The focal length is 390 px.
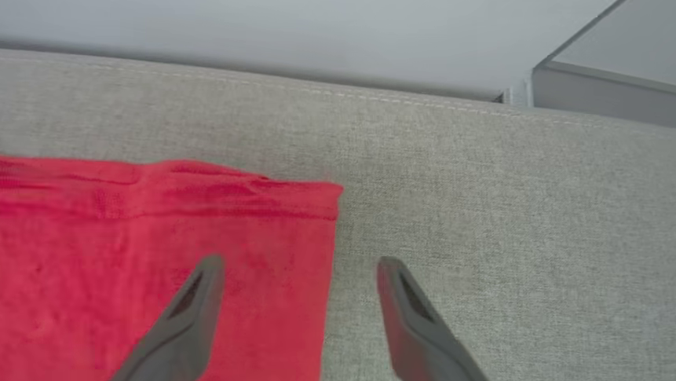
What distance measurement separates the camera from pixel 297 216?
7.91 inches

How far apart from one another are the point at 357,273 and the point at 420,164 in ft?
0.234

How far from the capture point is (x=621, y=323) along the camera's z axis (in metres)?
0.232

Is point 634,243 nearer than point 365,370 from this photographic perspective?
No

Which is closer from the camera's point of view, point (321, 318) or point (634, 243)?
point (321, 318)

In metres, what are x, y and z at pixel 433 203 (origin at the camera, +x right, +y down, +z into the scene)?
(0.052, 0.007, 0.222)

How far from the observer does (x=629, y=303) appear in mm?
237

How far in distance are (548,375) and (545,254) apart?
0.063 metres

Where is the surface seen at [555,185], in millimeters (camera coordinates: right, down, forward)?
(128, -3, 245)

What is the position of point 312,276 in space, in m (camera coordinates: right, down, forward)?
(-0.013, 0.044, 0.196)

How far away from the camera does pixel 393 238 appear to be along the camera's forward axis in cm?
21.0

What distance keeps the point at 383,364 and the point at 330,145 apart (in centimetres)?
11.2

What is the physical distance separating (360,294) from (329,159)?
0.072 meters

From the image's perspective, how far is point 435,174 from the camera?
227mm

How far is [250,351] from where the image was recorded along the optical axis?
179 mm

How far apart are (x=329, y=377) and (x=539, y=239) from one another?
5.54 inches

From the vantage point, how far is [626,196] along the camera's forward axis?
0.837 feet

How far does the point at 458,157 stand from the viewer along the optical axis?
230mm

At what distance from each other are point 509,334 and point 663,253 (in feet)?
0.402

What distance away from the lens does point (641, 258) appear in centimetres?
24.9
